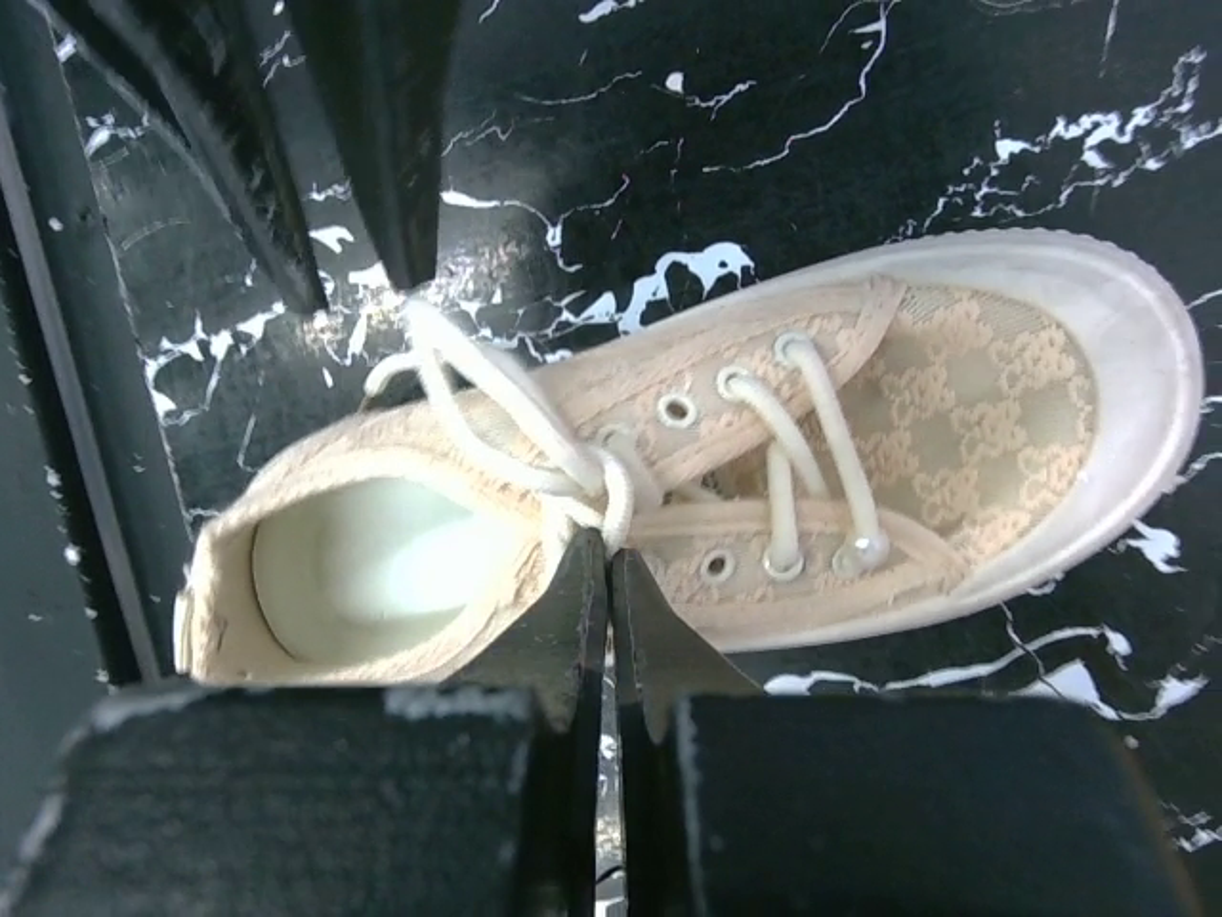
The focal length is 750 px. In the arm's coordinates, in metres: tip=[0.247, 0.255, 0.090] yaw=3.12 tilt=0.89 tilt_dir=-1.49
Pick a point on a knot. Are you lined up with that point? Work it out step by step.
Knot: pixel (619, 480)
Spot straight below the gripper: (644, 533)
Error right in the image ≈ 0.002 m
Error up in the image ≈ 0.017 m
Image right, in the arm's axes = (cos(yaw), sin(yaw)) = (cos(3.12), sin(3.12)) = (-1.000, 0.022)
Image up, in the arm's axes = (-sin(yaw), cos(yaw)) = (-0.022, -1.000)
Move = error right × image right + error up × image up = 0.002 × (-1.000, 0.022) + 0.017 × (-0.022, -1.000) = (-0.002, -0.017) m
Target = tip + move = (0.247, 0.255) + (-0.002, -0.017) = (0.245, 0.238) m
Distance to move = √((-0.002)² + (-0.017)²) = 0.017 m
Lined up (within 0.02 m)? 0.017 < 0.02, so yes
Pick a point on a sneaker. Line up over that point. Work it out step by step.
Sneaker: pixel (919, 459)
Spot straight below the gripper: (644, 533)
Error right in the image ≈ 0.071 m
Error up in the image ≈ 0.022 m
Image right, in the arm's axes = (cos(yaw), sin(yaw)) = (cos(3.12), sin(3.12)) = (-1.000, 0.022)
Image up, in the arm's axes = (-sin(yaw), cos(yaw)) = (-0.022, -1.000)
Move = error right × image right + error up × image up = 0.071 × (-1.000, 0.022) + 0.022 × (-0.022, -1.000) = (-0.071, -0.020) m
Target = tip + move = (0.247, 0.255) + (-0.071, -0.020) = (0.176, 0.235) m
Distance to move = √((-0.071)² + (-0.020)²) = 0.074 m
Lined up already (within 0.02 m)? 0.074 ≥ 0.02, so no
